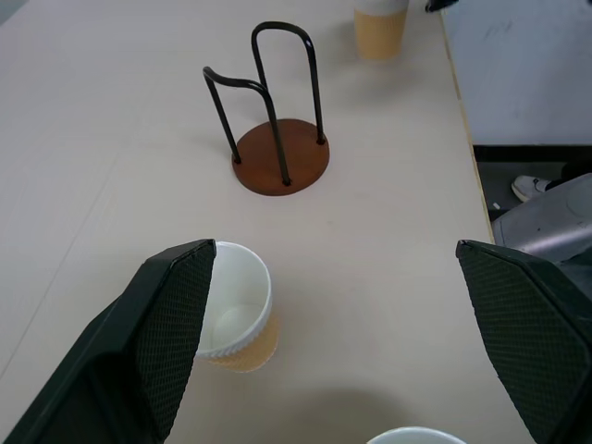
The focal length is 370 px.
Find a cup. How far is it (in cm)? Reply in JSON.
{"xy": [247, 341], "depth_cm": 20.8}
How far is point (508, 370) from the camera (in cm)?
8.0
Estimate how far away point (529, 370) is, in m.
0.072
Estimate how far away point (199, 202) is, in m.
0.374
